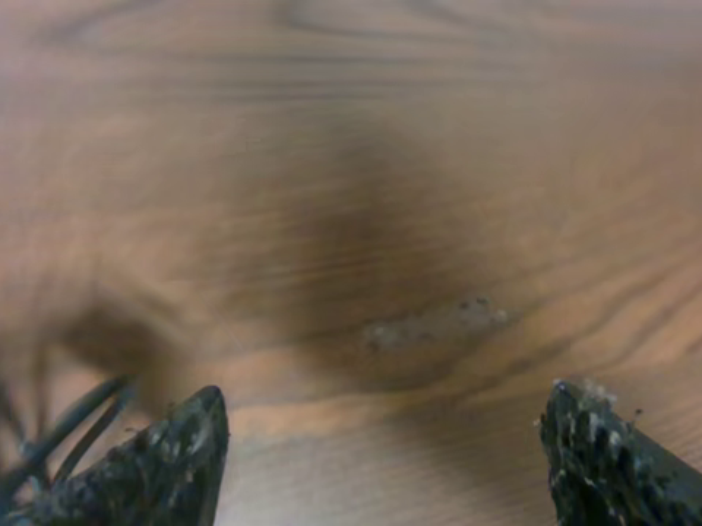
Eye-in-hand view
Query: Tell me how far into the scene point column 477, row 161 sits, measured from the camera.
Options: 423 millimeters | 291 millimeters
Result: 291 millimeters
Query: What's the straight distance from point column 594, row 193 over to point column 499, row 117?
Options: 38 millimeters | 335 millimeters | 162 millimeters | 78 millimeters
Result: 78 millimeters
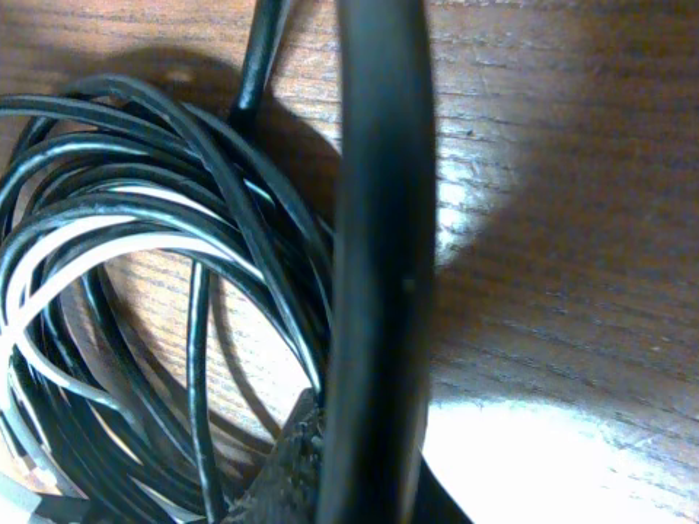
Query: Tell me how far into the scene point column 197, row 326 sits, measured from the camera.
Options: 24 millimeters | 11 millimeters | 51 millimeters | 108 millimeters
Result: 108 millimeters
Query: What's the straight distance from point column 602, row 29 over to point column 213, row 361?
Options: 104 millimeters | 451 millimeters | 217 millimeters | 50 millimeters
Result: 104 millimeters
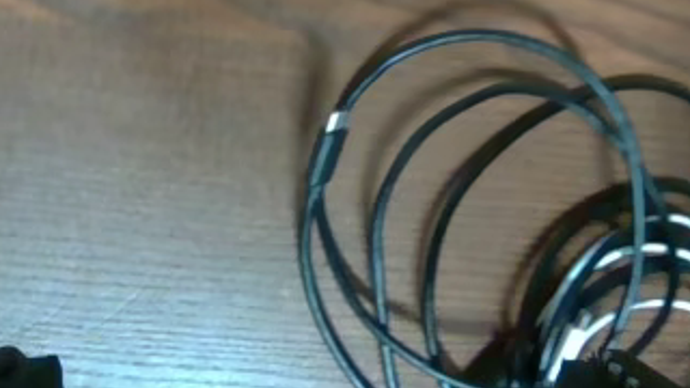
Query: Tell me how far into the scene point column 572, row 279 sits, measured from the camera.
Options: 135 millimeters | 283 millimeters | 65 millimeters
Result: 283 millimeters
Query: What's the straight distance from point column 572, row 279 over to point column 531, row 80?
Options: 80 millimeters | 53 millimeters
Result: 80 millimeters
